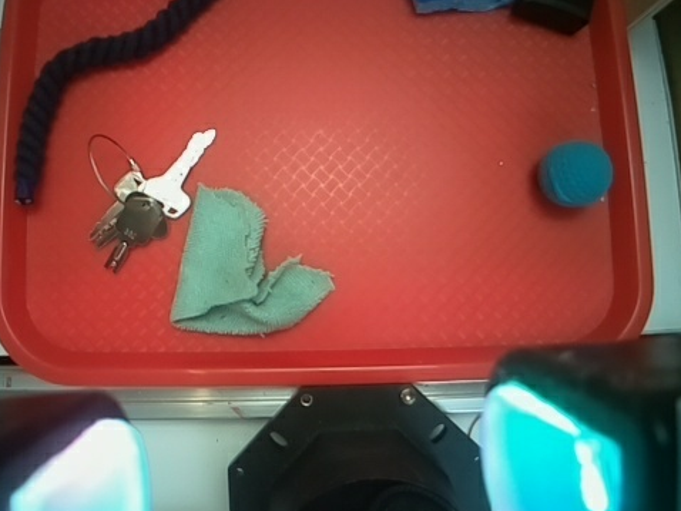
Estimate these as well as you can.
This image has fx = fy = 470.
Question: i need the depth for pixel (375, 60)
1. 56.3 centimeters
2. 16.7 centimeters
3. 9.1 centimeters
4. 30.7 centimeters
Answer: 4

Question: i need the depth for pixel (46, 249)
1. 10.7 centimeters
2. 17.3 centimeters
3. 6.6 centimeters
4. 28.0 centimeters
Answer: 4

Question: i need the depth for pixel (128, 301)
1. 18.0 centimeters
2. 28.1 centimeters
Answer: 2

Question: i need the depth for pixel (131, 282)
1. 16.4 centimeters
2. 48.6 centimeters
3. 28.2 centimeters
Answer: 3

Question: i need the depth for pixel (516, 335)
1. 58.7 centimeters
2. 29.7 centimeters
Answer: 2

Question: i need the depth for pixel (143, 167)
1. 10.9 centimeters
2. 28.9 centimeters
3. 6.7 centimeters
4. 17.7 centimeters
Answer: 2

